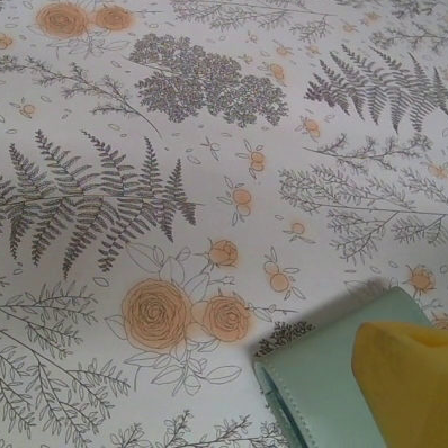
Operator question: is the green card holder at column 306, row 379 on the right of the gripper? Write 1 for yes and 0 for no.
1
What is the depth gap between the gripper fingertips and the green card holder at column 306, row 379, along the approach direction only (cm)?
8.8
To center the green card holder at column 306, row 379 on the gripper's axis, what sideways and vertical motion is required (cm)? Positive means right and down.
(7.3, 12.0)
